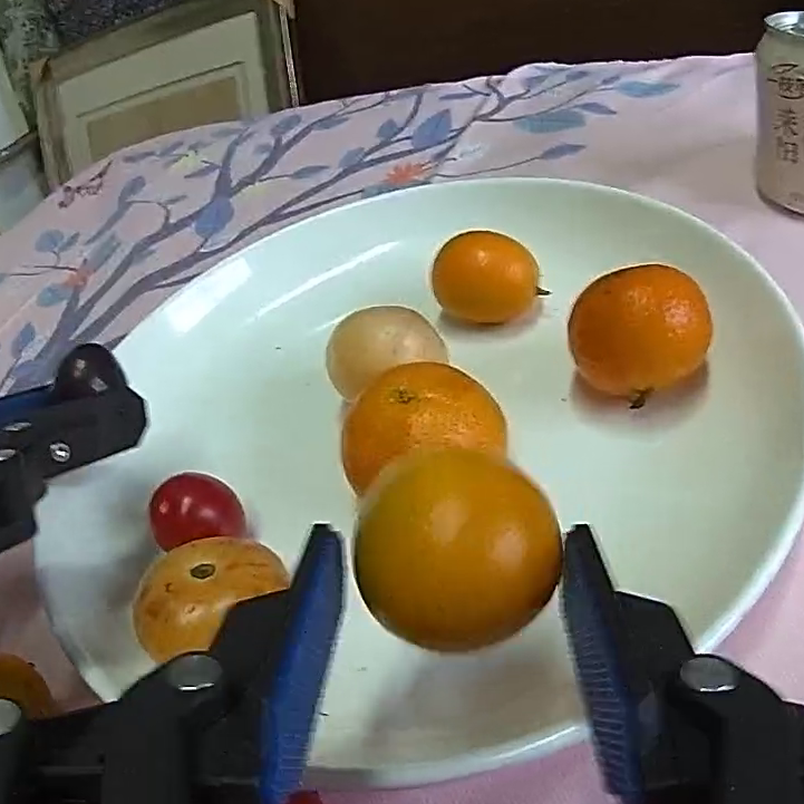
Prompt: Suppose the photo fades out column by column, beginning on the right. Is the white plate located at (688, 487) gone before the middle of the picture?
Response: yes

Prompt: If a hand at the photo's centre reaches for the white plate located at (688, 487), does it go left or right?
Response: right

